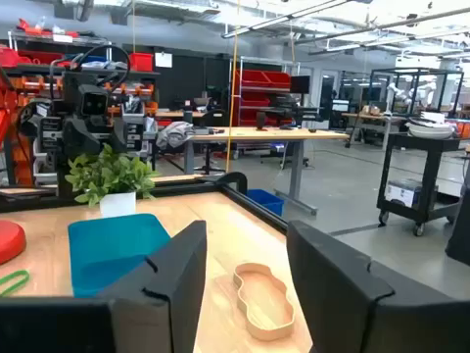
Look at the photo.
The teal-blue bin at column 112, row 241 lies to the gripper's left.
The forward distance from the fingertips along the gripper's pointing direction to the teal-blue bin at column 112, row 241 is thirty-three centimetres.
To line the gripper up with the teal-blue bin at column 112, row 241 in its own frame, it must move twenty centimetres down.
